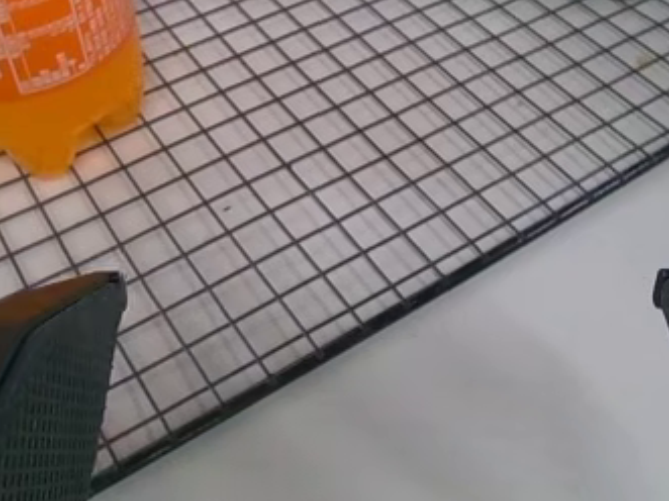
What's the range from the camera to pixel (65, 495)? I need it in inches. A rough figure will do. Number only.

3

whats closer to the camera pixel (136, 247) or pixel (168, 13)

pixel (136, 247)

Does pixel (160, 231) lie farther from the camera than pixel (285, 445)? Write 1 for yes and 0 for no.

1

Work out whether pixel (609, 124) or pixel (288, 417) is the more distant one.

pixel (609, 124)

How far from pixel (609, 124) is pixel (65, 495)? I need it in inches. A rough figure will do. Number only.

8

